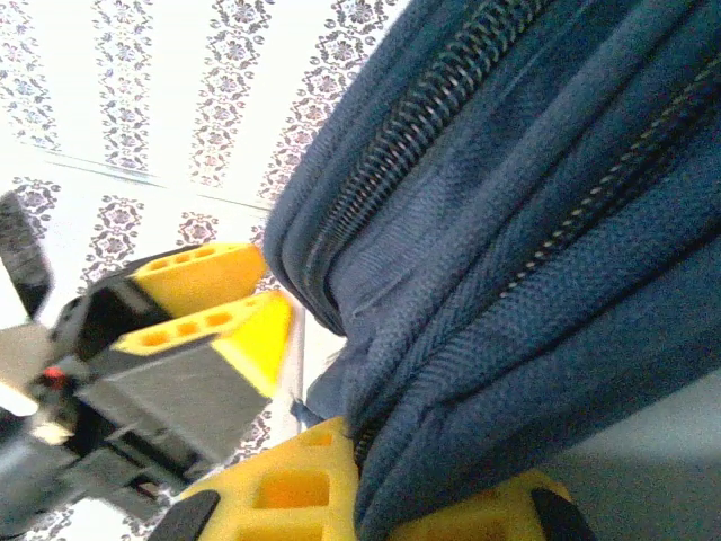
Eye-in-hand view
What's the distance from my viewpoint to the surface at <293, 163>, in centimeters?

79.0 centimeters

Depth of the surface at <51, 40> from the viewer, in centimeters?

57.2 centimeters

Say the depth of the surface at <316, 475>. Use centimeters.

7.0 centimeters

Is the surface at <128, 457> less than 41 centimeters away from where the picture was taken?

Yes

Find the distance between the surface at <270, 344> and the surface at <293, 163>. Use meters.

0.665 meters

